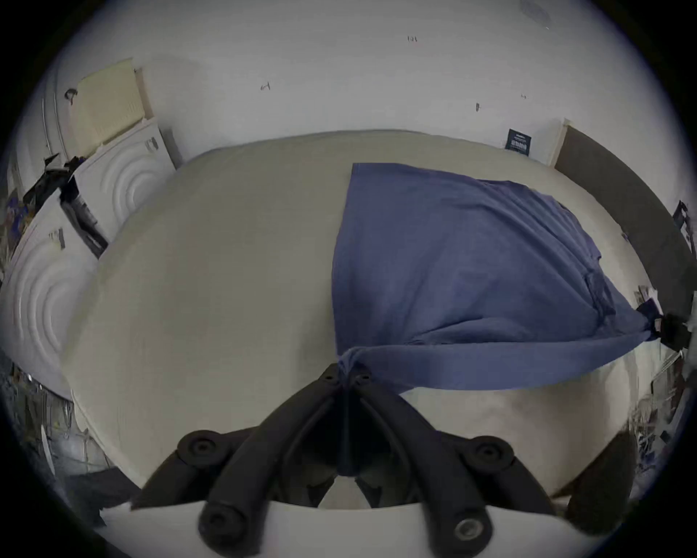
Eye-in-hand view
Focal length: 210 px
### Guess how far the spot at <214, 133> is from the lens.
0.727 metres

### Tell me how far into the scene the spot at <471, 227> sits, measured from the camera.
0.268 metres

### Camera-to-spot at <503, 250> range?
0.246 metres

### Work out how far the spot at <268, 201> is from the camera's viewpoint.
0.360 metres

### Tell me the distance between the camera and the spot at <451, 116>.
0.672 metres

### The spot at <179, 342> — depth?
0.190 metres

